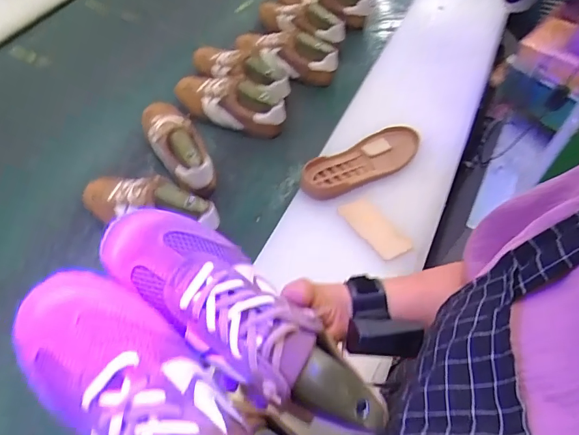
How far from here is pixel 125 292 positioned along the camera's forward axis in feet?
0.976

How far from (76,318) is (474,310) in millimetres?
252

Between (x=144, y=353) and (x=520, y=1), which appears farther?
(x=520, y=1)

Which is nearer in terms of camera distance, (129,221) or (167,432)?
(167,432)

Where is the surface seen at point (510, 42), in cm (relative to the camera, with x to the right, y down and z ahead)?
(67.2, -53.4, 136.1)

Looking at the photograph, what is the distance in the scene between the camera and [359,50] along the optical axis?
3.661ft

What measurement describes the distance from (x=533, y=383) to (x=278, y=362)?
0.157 m

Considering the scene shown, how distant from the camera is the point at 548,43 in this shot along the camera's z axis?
0.902m

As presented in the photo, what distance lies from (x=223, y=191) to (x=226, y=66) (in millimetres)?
321

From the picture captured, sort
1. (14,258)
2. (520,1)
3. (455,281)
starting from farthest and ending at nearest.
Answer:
(14,258) > (520,1) > (455,281)

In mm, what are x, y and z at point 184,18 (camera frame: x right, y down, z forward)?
(-310, -589, 1323)

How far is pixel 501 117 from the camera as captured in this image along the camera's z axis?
124.4cm

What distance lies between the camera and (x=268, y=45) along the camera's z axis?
1062mm

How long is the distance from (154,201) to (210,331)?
1.558 feet

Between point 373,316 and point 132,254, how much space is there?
0.236m

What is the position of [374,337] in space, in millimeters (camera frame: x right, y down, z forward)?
(75, 106, 395)

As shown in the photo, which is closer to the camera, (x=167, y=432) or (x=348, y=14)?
(x=167, y=432)

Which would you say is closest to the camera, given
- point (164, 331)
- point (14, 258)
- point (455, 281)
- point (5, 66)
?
point (164, 331)

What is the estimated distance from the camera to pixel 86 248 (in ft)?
2.519

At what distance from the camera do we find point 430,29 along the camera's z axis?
118.4 cm

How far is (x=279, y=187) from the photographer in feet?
2.999

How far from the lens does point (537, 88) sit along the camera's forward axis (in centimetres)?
94.2

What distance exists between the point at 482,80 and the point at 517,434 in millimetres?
1144
